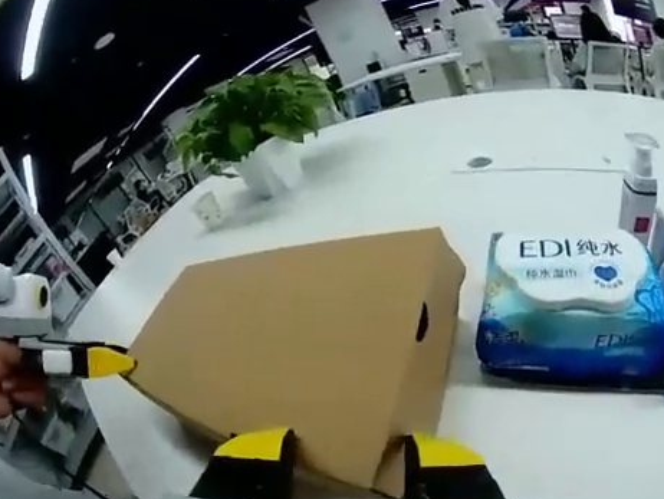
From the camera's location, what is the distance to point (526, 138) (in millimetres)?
438

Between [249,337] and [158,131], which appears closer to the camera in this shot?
[249,337]

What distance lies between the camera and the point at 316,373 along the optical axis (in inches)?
5.16

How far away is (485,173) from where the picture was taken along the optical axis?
1.302ft

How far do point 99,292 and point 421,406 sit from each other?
1.427m

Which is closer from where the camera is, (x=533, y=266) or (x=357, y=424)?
(x=357, y=424)

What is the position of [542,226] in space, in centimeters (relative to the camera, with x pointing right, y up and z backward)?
(22.1, 3.2, -26.6)

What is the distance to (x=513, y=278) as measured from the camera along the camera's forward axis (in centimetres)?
15.8

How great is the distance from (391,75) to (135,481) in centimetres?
348.5

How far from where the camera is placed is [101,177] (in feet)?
15.974

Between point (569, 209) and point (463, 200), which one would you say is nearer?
point (569, 209)

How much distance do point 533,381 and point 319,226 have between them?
0.372 metres

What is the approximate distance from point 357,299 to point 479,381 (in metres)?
0.114

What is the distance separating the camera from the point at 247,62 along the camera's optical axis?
527.3 centimetres

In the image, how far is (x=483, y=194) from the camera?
14.01 inches

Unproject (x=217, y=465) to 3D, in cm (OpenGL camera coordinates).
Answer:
(-3.8, -6.6, -7.3)

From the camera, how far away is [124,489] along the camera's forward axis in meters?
0.209

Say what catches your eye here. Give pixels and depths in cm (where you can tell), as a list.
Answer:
- pump bottle (637, 187)
- blue-and-white wipes pack (575, 308): 12.5 cm
